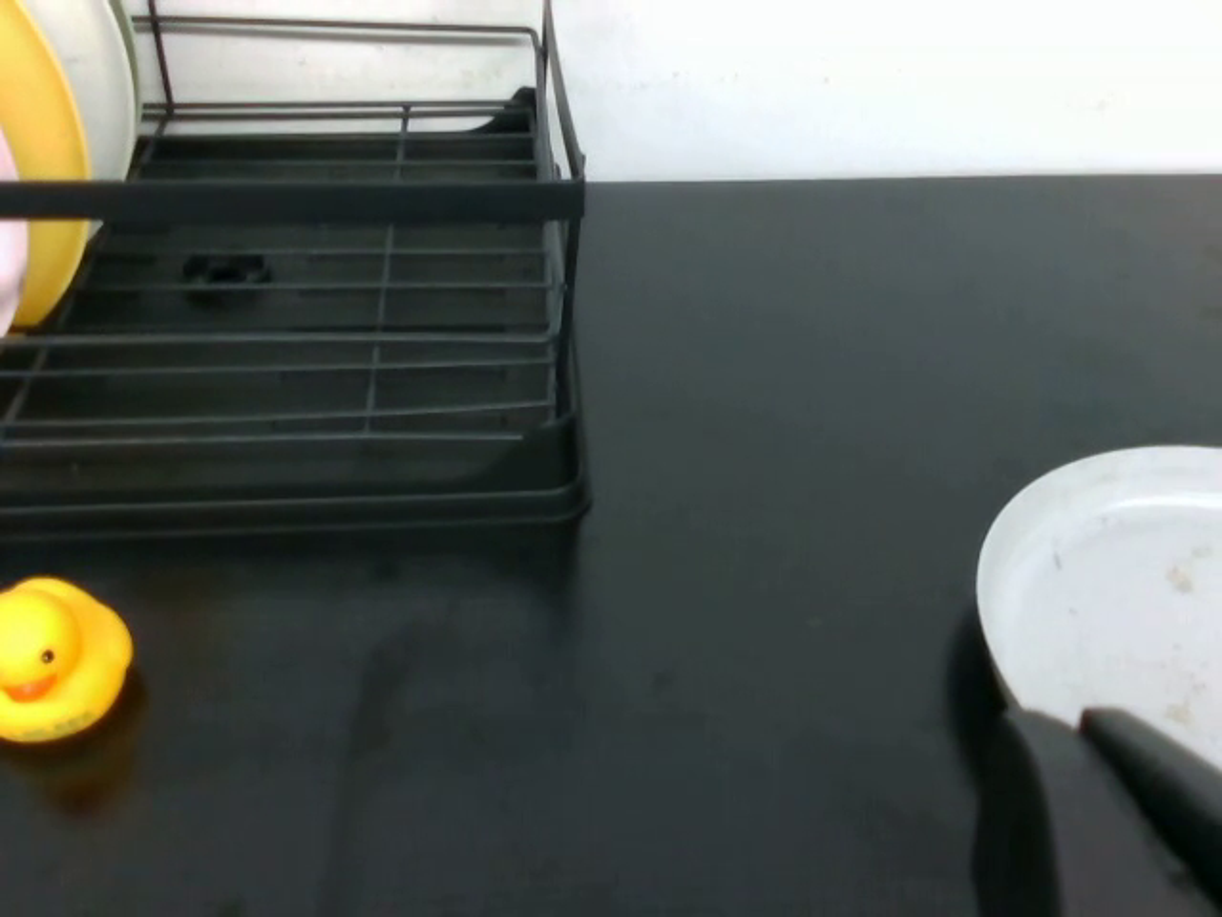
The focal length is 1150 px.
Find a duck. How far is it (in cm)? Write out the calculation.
Location: (65, 648)
Edges: (66, 581), (66, 736)
Size in the image = 736 - 581 = 155 px
Real size ~ 4.8 cm
Distance = focal length * real size / size in the image = 1150 * 4.8 / 155 = 35.6 cm
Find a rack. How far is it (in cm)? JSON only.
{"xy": [312, 325], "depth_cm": 52.6}
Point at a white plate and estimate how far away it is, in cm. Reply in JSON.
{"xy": [1100, 562], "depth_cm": 43.3}
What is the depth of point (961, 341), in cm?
56.0
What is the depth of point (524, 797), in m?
0.35
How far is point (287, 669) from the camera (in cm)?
38.3
